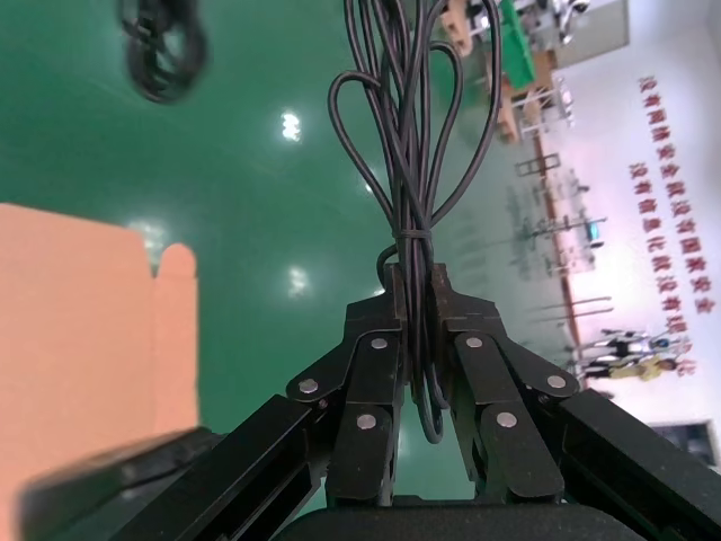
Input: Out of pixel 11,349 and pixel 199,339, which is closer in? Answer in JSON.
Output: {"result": "pixel 11,349"}
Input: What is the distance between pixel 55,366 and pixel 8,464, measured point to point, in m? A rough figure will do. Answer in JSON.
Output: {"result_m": 0.08}
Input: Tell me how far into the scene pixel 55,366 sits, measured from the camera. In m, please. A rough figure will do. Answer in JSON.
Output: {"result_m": 0.44}
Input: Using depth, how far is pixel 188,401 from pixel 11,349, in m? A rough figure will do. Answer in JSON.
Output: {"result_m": 0.18}
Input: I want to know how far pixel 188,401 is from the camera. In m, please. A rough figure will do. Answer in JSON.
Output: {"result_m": 0.54}
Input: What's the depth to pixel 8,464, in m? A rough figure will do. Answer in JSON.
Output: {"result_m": 0.39}
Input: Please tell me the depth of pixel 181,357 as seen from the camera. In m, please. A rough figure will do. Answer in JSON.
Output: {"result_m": 0.55}
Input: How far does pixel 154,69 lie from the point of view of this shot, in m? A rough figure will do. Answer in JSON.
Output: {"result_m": 0.63}
